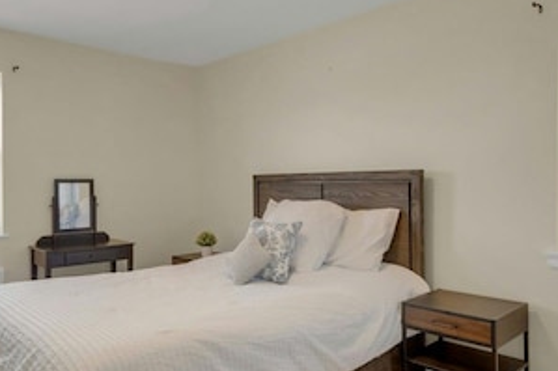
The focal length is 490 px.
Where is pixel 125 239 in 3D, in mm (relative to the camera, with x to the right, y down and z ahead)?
(-1413, 506, 4497)

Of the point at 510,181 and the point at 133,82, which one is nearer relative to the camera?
the point at 510,181

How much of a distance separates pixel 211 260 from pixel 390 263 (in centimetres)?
127

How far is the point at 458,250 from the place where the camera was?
298 centimetres

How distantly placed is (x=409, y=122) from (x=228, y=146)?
201cm

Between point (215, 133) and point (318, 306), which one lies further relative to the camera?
point (215, 133)

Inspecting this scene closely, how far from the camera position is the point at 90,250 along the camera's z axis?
3.87 meters

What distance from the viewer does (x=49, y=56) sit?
4.07 m

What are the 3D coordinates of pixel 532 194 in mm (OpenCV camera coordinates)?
(1380, 55, 2667)

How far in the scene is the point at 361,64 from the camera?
353 centimetres

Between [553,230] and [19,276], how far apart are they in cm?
378

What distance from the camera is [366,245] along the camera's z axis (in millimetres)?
3107

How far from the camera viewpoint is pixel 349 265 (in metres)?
3.09

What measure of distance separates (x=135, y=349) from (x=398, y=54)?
252cm

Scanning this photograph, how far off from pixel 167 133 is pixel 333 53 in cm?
195

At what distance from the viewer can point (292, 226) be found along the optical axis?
3.06m

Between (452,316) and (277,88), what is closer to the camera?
(452,316)

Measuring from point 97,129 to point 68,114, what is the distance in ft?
0.93

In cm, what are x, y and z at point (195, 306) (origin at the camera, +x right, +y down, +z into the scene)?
(-40, 57, 228)

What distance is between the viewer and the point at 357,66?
3558 millimetres

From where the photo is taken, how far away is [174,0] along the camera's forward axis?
3267mm
